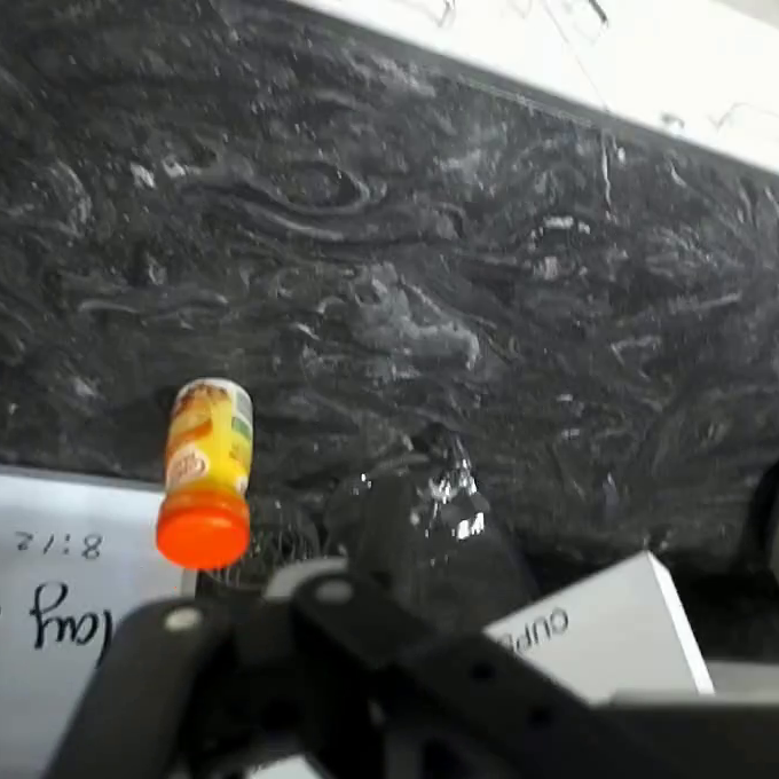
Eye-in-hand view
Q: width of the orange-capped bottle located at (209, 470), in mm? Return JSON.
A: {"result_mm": 71}
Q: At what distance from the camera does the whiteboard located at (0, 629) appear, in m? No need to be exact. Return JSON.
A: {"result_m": 0.75}
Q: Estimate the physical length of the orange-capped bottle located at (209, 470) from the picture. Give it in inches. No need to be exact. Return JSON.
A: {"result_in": 7}
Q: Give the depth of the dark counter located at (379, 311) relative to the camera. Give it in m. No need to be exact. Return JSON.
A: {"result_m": 0.75}
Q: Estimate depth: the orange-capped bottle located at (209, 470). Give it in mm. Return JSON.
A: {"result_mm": 715}
